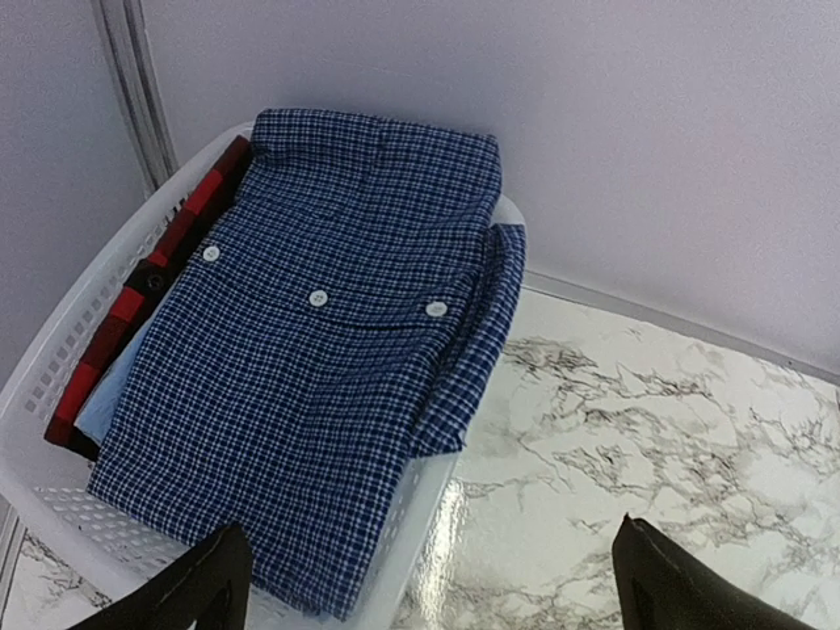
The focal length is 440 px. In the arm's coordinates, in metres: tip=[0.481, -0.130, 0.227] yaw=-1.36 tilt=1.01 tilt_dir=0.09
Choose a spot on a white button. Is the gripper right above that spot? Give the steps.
White button: pixel (436, 309)
Going straight down, the gripper lands at: (393, 564)
Offset right in the image ≈ 0.023 m
Offset up in the image ≈ 0.145 m
Image right, in the arm's axes = (cos(yaw), sin(yaw)) = (cos(-1.36), sin(-1.36)) = (0.209, -0.978)
Image up, in the arm's axes = (-sin(yaw), cos(yaw)) = (0.978, 0.209)
Move = offset right × image right + offset up × image up = 0.023 × (0.209, -0.978) + 0.145 × (0.978, 0.209) = (0.147, 0.008) m
New position = tip + move = (0.481, -0.130) + (0.147, 0.008) = (0.628, -0.122) m
Distance to move = √(0.147² + 0.008²) = 0.147 m
Lined up (within 0.02 m)? 0.147 ≥ 0.02, so no
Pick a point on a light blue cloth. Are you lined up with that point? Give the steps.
Light blue cloth: pixel (95, 419)
Going straight down, the gripper lands at: (393, 564)
Offset right in the image ≈ -0.197 m
Offset up in the image ≈ 0.068 m
Image right, in the arm's axes = (cos(yaw), sin(yaw)) = (cos(-1.36), sin(-1.36)) = (0.209, -0.978)
Image up, in the arm's axes = (-sin(yaw), cos(yaw)) = (0.978, 0.209)
Move = offset right × image right + offset up × image up = -0.197 × (0.209, -0.978) + 0.068 × (0.978, 0.209) = (0.025, 0.207) m
New position = tip + move = (0.481, -0.130) + (0.025, 0.207) = (0.506, 0.077) m
Distance to move = √(0.025² + 0.207²) = 0.209 m
Lined up (within 0.02 m)? 0.209 ≥ 0.02, so no
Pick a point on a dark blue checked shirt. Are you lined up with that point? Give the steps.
Dark blue checked shirt: pixel (322, 347)
Going straight down, the gripper lands at: (393, 564)
Offset right in the image ≈ -0.047 m
Offset up in the image ≈ 0.135 m
Image right, in the arm's axes = (cos(yaw), sin(yaw)) = (cos(-1.36), sin(-1.36)) = (0.209, -0.978)
Image up, in the arm's axes = (-sin(yaw), cos(yaw)) = (0.978, 0.209)
Move = offset right × image right + offset up × image up = -0.047 × (0.209, -0.978) + 0.135 × (0.978, 0.209) = (0.122, 0.074) m
New position = tip + move = (0.481, -0.130) + (0.122, 0.074) = (0.603, -0.056) m
Distance to move = √(0.122² + 0.074²) = 0.143 m
Lined up (within 0.02 m)? 0.143 ≥ 0.02, so no
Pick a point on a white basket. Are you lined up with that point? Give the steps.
White basket: pixel (114, 551)
Going straight down, the gripper lands at: (393, 564)
Offset right in the image ≈ -0.146 m
Offset up in the image ≈ -0.012 m (measured parallel to the ground, though from here the point appears above the landing spot)
Image right, in the arm's axes = (cos(yaw), sin(yaw)) = (cos(-1.36), sin(-1.36)) = (0.209, -0.978)
Image up, in the arm's axes = (-sin(yaw), cos(yaw)) = (0.978, 0.209)
Move = offset right × image right + offset up × image up = -0.146 × (0.209, -0.978) + (-0.012) × (0.978, 0.209) = (-0.042, 0.140) m
New position = tip + move = (0.481, -0.130) + (-0.042, 0.140) = (0.439, 0.010) m
Distance to move = √((-0.042)² + 0.140²) = 0.146 m
Lined up (within 0.02 m)? 0.146 ≥ 0.02, so no
